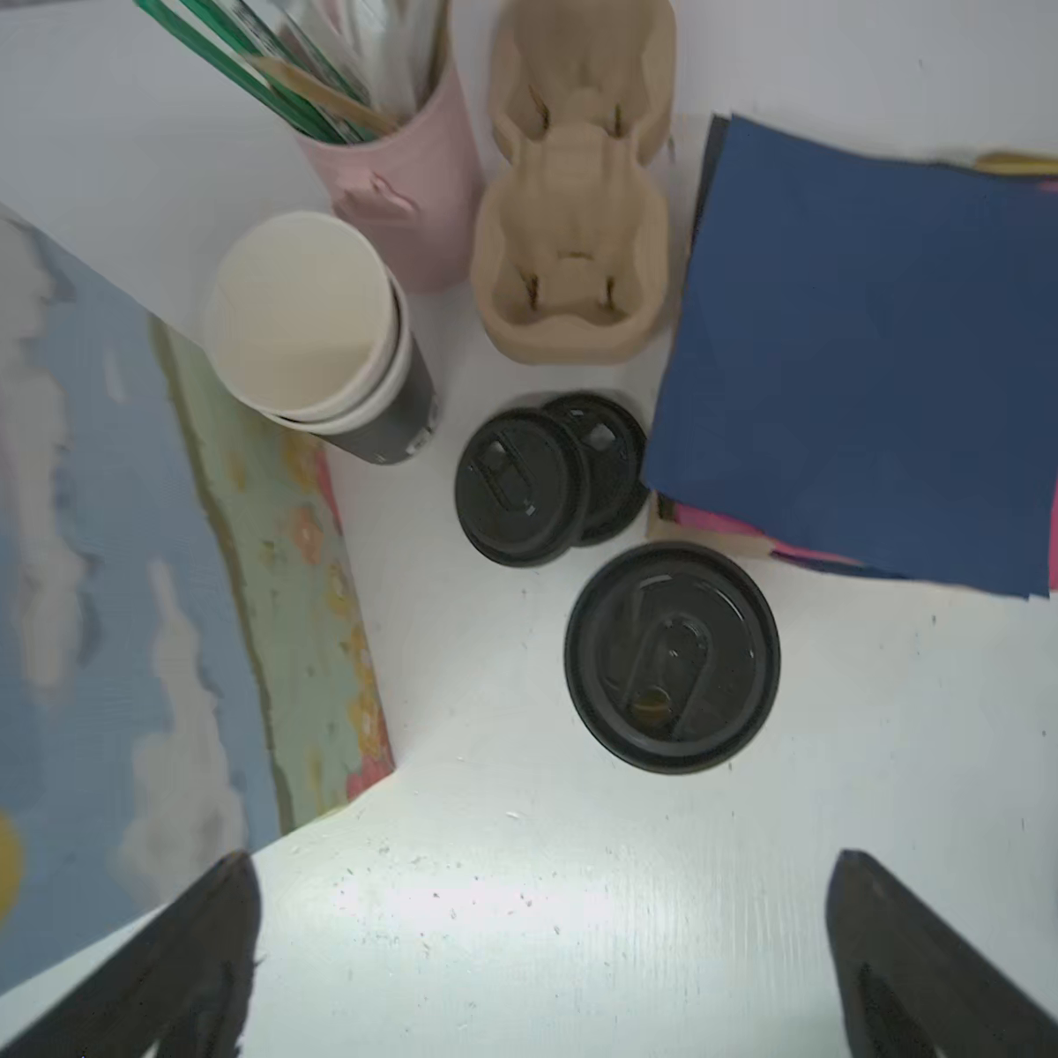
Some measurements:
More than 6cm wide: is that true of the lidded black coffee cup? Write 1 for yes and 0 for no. 1
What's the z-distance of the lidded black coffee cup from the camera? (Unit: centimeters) 23.5
